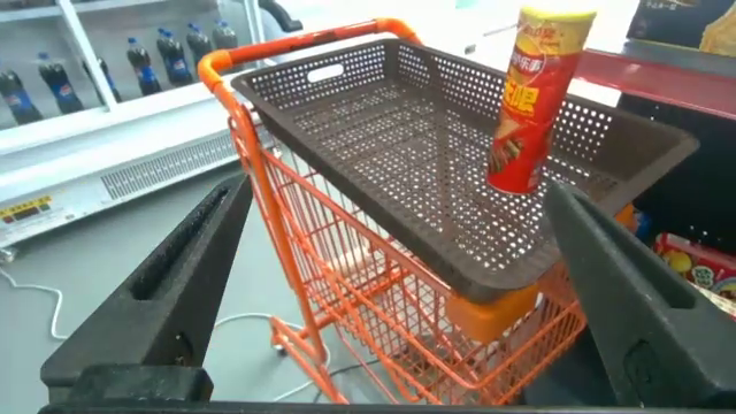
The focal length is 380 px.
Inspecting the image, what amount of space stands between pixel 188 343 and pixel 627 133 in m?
0.53

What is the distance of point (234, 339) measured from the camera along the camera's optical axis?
1008 millimetres

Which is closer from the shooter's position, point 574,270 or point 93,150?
point 574,270

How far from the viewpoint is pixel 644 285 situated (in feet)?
0.27

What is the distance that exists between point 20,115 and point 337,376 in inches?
53.35

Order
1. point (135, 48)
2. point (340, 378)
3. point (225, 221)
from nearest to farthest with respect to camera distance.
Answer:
1. point (225, 221)
2. point (340, 378)
3. point (135, 48)

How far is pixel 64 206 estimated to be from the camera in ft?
3.91

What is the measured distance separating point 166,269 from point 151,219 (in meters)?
1.39

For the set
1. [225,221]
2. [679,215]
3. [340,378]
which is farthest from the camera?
[340,378]

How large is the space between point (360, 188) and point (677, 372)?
1.000 feet

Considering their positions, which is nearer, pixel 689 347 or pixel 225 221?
pixel 689 347

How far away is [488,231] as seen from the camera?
1.363 feet

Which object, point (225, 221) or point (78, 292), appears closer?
point (225, 221)

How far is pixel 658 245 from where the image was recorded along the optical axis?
65.8 centimetres

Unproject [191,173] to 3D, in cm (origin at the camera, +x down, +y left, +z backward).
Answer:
(-14.5, 65.3, -138.6)

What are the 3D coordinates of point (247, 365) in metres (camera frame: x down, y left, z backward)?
(0.391, 0.307, -0.957)

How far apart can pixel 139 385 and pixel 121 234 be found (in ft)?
4.64

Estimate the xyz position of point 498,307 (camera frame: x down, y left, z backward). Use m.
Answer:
(0.072, -0.098, -0.281)

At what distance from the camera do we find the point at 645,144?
1.435 feet

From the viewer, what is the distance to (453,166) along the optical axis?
50.9 centimetres

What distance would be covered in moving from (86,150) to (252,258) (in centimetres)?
69.1

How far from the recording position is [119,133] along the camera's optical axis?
1294 millimetres

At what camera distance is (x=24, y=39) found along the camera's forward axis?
1.21 metres
